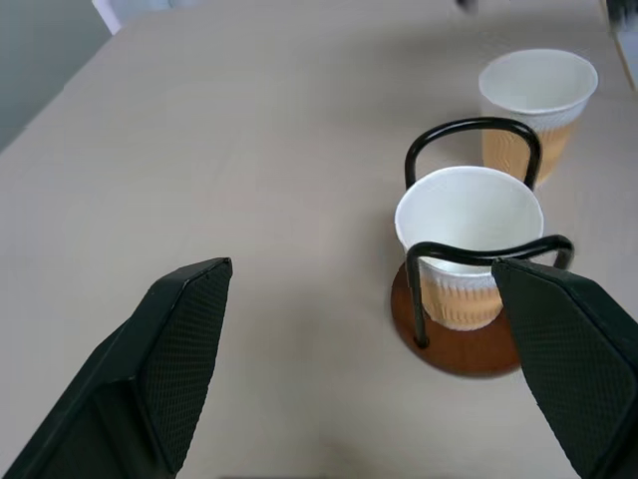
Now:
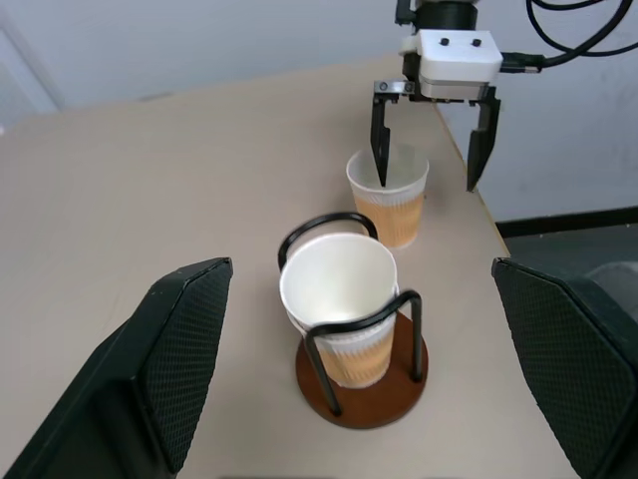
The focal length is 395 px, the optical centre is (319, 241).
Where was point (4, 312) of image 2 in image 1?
[115, 206]
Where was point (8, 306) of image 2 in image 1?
[119, 201]
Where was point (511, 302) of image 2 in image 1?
on the gripper
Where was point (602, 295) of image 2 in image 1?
on the gripper
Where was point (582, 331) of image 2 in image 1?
on the gripper
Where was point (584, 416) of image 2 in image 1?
on the gripper
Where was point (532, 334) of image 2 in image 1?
on the gripper
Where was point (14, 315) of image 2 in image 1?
[123, 210]
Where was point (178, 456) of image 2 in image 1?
on the gripper
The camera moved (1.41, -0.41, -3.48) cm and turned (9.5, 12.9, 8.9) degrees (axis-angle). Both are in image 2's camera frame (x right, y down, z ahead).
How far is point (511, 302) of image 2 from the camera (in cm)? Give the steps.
In image 1: it moves with the camera, so can't triangulate
Depth by eye: about 9.5 cm
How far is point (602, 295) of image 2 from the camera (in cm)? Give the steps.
In image 1: it moves with the camera, so can't triangulate
Depth by eye: about 7.2 cm
